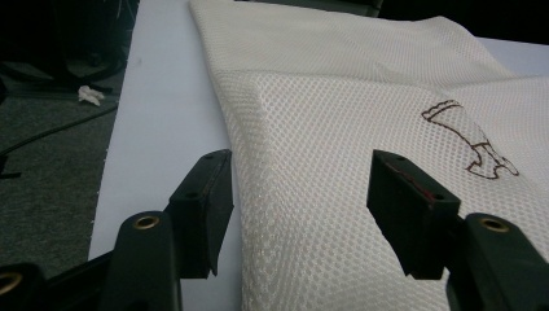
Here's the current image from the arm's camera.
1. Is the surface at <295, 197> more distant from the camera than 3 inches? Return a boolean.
True
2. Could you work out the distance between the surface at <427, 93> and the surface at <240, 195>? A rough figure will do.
Around 19 centimeters.
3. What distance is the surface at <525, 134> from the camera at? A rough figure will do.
Close to 26 centimeters.
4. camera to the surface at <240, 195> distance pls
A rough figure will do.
Roughly 16 centimeters from the viewpoint.
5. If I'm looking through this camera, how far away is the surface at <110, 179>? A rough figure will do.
Roughly 15 centimeters.
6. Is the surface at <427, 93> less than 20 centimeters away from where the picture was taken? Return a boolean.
False
